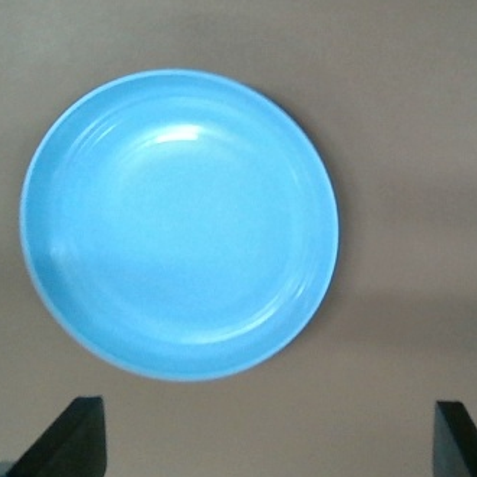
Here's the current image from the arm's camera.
(1) Confirm or deny: the blue plate located at (181, 223) is wider than 0.13 m.
Solution: yes
(2) distance camera the blue plate located at (181, 223)
In metres, please. Answer in a sentence.
Solution: From the lens, the blue plate located at (181, 223) is about 0.366 m away.
